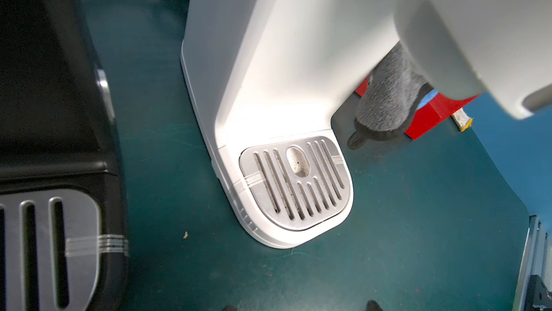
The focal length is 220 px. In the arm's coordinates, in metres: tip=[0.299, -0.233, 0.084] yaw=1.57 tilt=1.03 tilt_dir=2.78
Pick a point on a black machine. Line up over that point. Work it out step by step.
Black machine: at (55, 241)
Spot straight below the gripper: (247, 291)
Offset right in the image ≈ -0.098 m
Offset up in the image ≈ 0.020 m
Image right, in the arm's axes = (cos(yaw), sin(yaw)) = (cos(1.57), sin(1.57)) = (0.001, 1.000)
Image up, in the arm's axes = (-sin(yaw), cos(yaw)) = (-1.000, 0.001)
Move = offset right × image right + offset up × image up = -0.098 × (0.001, 1.000) + 0.020 × (-1.000, 0.001) = (-0.020, -0.098) m
Target = tip + move = (0.299, -0.233) + (-0.020, -0.098) = (0.279, -0.331) m
Distance to move = √((-0.020)² + (-0.098)²) = 0.100 m
Lined up already (within 0.02 m)? 0.100 ≥ 0.02, so no
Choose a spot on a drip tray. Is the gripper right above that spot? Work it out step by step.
Drip tray: at (296, 173)
Spot straight below the gripper: (247, 291)
Offset right in the image ≈ 0.025 m
Offset up in the image ≈ 0.078 m
Image right, in the arm's axes = (cos(yaw), sin(yaw)) = (cos(1.57), sin(1.57)) = (0.001, 1.000)
Image up, in the arm's axes = (-sin(yaw), cos(yaw)) = (-1.000, 0.001)
Move = offset right × image right + offset up × image up = 0.025 × (0.001, 1.000) + 0.078 × (-1.000, 0.001) = (-0.078, 0.025) m
Target = tip + move = (0.299, -0.233) + (-0.078, 0.025) = (0.221, -0.208) m
Distance to move = √((-0.078)² + 0.025²) = 0.082 m
Lined up (within 0.02 m)? 0.082 ≥ 0.02, so no
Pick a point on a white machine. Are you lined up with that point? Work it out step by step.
White machine: at (515, 30)
Spot straight below the gripper: (247, 291)
Offset right in the image ≈ 0.016 m
Offset up in the image ≈ 0.062 m
Image right, in the arm's axes = (cos(yaw), sin(yaw)) = (cos(1.57), sin(1.57)) = (0.001, 1.000)
Image up, in the arm's axes = (-sin(yaw), cos(yaw)) = (-1.000, 0.001)
Move = offset right × image right + offset up × image up = 0.016 × (0.001, 1.000) + 0.062 × (-1.000, 0.001) = (-0.062, 0.016) m
Target = tip + move = (0.299, -0.233) + (-0.062, 0.016) = (0.237, -0.217) m
Distance to move = √((-0.062)² + 0.016²) = 0.064 m
Lined up (within 0.02 m)? 0.064 ≥ 0.02, so no
